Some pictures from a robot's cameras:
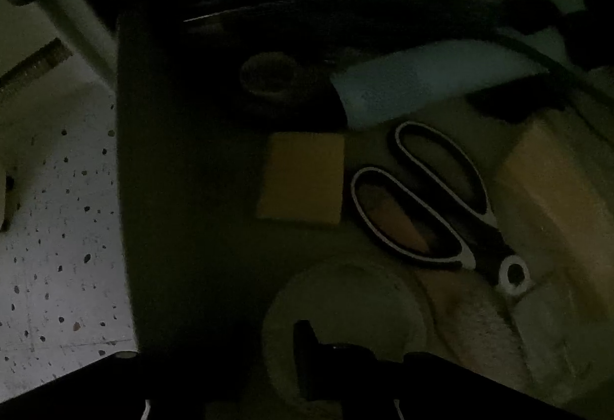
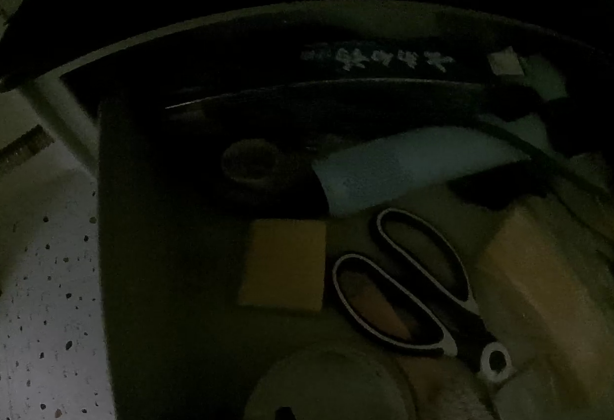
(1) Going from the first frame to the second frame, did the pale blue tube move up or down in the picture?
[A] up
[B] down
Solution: [B]
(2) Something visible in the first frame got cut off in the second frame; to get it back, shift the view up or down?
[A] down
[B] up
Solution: [A]
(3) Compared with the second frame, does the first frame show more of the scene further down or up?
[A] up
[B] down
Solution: [B]
